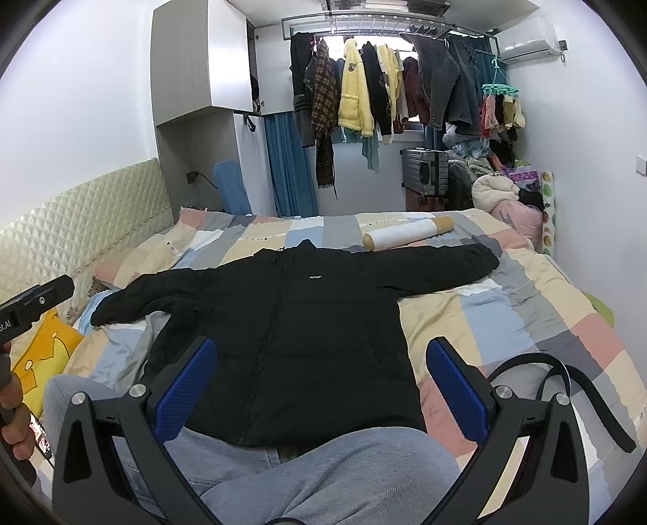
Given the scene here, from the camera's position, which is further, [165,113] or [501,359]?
[165,113]

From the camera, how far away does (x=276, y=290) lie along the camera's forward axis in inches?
26.66

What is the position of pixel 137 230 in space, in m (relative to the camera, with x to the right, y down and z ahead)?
(-1.034, -0.203, 1.128)

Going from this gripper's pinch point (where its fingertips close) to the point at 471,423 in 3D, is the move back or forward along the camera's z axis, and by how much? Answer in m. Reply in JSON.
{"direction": "back", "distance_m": 0.067}

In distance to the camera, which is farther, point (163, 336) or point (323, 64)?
point (323, 64)

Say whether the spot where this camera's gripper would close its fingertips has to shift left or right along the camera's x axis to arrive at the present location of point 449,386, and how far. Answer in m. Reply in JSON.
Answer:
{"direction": "right", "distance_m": 0.052}

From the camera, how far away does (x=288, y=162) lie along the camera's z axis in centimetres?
236.8

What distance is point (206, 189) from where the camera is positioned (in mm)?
1786

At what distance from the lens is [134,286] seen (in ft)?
2.138

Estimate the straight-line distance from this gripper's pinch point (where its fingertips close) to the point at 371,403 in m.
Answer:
0.277

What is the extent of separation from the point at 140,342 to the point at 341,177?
95.98 inches

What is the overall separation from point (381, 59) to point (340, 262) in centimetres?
138.7

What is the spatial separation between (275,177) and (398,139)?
136.3cm

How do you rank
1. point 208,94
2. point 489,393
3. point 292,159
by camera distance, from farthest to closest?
point 292,159, point 208,94, point 489,393

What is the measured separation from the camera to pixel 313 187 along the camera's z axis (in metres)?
2.571

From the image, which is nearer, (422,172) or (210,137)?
(210,137)

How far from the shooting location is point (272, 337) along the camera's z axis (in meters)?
0.488

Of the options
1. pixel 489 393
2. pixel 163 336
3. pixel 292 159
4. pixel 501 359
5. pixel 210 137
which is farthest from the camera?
pixel 292 159

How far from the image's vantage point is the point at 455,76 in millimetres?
1141

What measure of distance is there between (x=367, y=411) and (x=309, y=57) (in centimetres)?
191.2

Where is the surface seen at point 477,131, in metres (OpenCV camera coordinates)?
(1.131, -0.968, 1.332)

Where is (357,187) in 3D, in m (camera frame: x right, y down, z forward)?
(0.408, -0.851, 2.606)

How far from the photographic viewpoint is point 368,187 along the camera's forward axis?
2595 millimetres

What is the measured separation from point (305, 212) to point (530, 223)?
2160 mm

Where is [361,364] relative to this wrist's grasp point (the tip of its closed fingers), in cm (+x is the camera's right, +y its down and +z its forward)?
(7.3, 14.0, 29.1)

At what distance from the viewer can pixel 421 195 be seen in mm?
2033

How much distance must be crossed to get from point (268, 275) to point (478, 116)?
5.882ft
